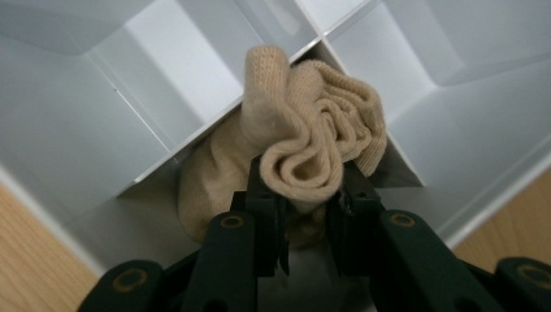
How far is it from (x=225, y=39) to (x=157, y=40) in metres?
0.030

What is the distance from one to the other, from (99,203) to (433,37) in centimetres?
16.1

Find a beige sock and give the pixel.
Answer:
(312, 144)

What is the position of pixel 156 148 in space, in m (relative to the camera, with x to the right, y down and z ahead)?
(-0.055, -0.003, 0.130)

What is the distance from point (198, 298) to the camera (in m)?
0.047

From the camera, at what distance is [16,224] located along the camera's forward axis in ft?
0.434

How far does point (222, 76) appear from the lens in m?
0.133

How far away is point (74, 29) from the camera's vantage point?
0.346ft

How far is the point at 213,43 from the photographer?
13.1 cm

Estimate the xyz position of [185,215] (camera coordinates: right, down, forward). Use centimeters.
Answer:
(-2.9, 1.9, 9.2)

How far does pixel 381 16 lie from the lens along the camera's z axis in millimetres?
140

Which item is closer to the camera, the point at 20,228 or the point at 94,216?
the point at 94,216

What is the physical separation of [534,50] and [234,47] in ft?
0.411

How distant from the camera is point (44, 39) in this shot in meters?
0.100

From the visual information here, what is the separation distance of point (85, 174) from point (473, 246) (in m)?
0.195

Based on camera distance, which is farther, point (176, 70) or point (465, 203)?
point (176, 70)

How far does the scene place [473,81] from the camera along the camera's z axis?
134 millimetres

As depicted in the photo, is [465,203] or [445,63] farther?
[445,63]
